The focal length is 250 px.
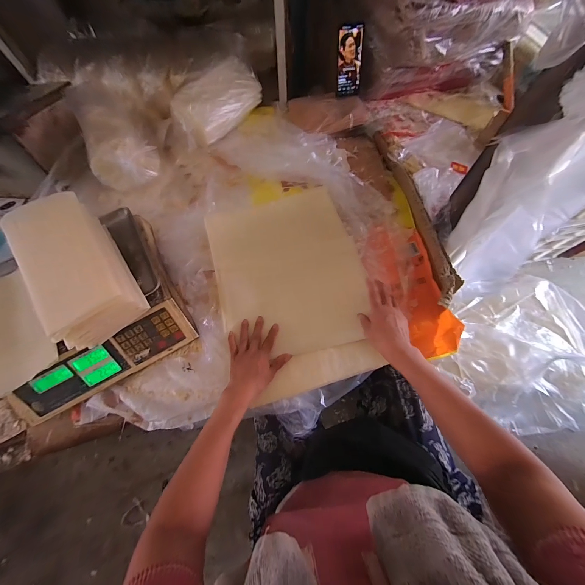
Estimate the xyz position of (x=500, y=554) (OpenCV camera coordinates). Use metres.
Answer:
(0.169, 0.213, 0.200)

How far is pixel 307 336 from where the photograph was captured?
1.746 ft

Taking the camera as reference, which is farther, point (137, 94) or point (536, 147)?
point (137, 94)

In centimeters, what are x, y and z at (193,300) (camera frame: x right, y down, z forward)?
(-22.2, 1.7, 55.1)

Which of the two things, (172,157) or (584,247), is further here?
(584,247)

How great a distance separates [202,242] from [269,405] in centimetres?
40.1

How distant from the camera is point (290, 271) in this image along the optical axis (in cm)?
59.0

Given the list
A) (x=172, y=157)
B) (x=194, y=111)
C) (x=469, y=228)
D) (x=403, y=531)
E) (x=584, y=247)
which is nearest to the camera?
(x=403, y=531)

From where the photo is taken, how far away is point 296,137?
2.223ft

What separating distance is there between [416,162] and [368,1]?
0.45 meters

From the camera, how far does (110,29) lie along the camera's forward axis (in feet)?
2.70

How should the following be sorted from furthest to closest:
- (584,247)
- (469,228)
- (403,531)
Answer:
(584,247) > (469,228) > (403,531)

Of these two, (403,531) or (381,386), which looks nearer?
(403,531)

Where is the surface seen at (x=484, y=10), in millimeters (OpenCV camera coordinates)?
(475, -699, 609)

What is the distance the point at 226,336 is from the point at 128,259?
9.70 inches

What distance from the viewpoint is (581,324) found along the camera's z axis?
0.73 meters

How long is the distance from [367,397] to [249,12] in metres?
1.35

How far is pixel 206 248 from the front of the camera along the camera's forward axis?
1.940 feet

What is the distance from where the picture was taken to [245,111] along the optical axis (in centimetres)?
73.9

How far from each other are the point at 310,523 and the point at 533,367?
0.74 metres

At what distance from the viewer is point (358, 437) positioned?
446mm

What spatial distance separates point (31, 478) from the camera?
33.82 inches

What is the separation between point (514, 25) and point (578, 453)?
1.34 metres
